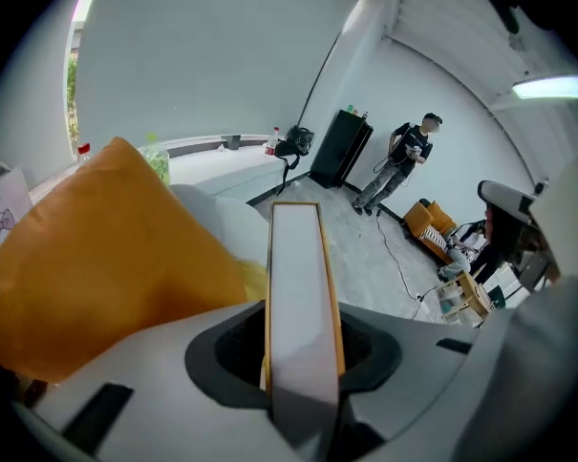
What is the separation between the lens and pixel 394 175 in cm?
155.0

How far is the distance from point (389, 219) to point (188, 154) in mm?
2747

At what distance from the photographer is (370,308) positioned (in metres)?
0.834

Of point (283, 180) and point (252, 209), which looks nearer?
point (252, 209)

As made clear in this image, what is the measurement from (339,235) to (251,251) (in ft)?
3.156

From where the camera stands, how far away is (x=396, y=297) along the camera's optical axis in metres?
0.982

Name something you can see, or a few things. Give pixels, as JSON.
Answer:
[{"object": "orange cushion", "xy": [108, 260]}]

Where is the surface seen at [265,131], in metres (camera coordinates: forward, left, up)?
(0.997, 0.189, 0.790)

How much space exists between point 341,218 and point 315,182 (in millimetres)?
740

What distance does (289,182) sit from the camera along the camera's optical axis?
1.531m

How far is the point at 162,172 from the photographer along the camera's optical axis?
362 mm

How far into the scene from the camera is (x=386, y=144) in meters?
1.801

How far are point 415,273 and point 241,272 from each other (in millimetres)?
1861

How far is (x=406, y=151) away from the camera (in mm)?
1250

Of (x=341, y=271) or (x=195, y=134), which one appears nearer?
(x=195, y=134)

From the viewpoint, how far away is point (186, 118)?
0.454m

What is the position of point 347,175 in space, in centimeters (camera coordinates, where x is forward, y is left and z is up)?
(207.3, -90.8, 87.1)
